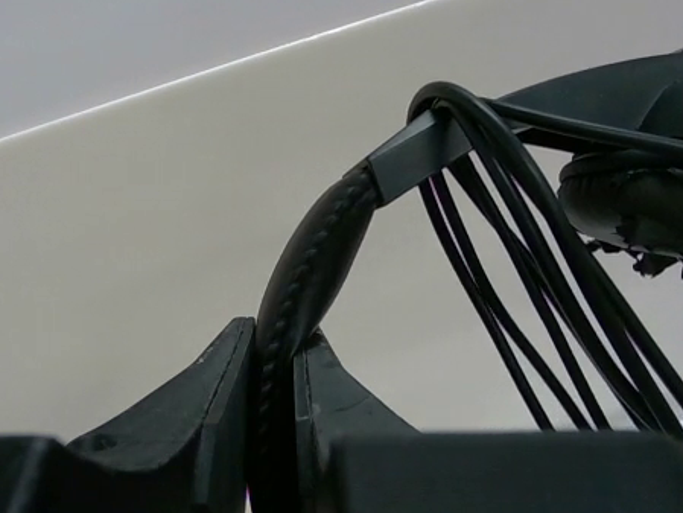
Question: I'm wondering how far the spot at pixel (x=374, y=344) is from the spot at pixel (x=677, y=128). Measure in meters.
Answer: about 0.506 meters

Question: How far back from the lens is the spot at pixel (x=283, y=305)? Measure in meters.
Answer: about 0.117 meters

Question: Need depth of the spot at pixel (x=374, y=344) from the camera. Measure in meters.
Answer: about 0.614 meters

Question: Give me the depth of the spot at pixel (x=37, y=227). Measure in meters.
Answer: about 0.500 meters

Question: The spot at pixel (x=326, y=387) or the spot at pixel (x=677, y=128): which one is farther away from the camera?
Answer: the spot at pixel (x=677, y=128)

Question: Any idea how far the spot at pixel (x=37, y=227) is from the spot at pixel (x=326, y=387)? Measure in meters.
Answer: about 0.482 meters

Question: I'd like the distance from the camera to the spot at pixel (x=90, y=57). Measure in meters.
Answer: about 0.449 meters

